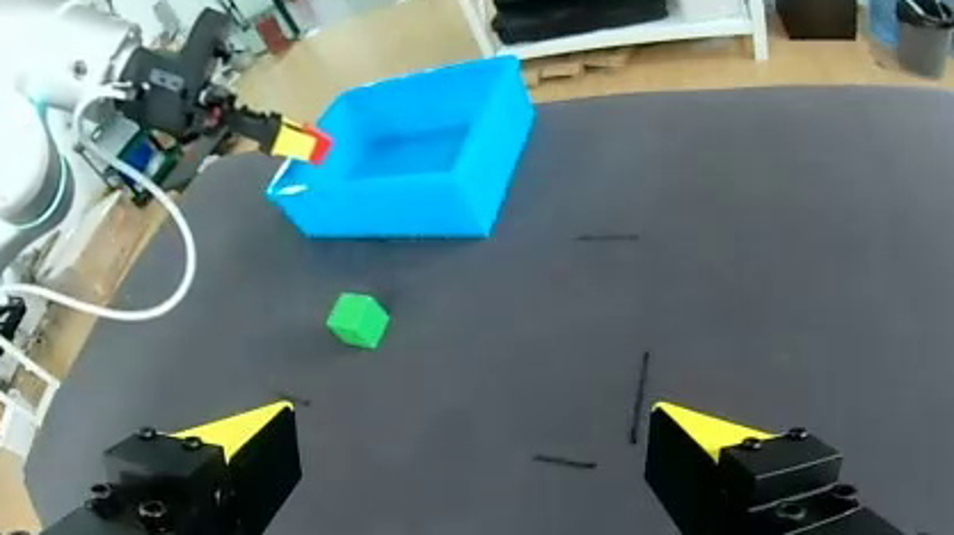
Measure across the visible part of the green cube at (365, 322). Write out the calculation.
Actual span ≈ 4.4 cm
Edges: (334, 307), (385, 333)
Span in pixels = √((385 − 334)² + (333 − 307)²) = 57 px
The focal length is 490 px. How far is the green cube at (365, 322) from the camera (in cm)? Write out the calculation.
Depth = focal length × actual span ÷ span in pixels = 490 × 4.4 ÷ 57 = 37.8 cm
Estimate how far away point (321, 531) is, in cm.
26.9
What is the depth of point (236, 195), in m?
0.639
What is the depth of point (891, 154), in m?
0.282
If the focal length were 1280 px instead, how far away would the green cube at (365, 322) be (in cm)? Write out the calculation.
Depth = focal length × actual span ÷ span in pixels = 1280 × 4.4 ÷ 57 = 98.8 cm
